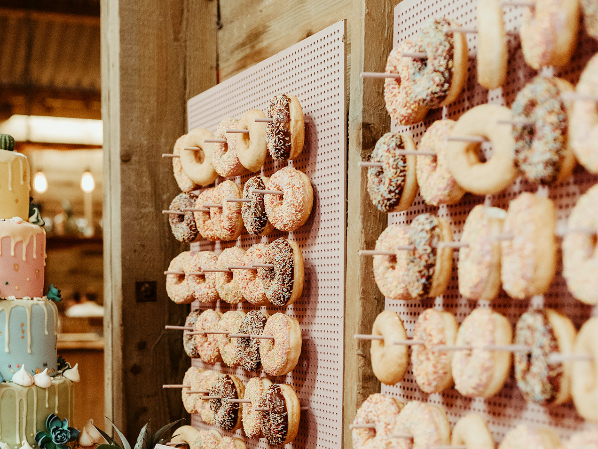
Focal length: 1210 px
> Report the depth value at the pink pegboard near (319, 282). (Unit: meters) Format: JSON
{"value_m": 1.59}
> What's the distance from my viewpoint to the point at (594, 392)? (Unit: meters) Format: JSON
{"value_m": 1.09}
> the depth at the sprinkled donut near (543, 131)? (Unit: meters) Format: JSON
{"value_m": 1.13}
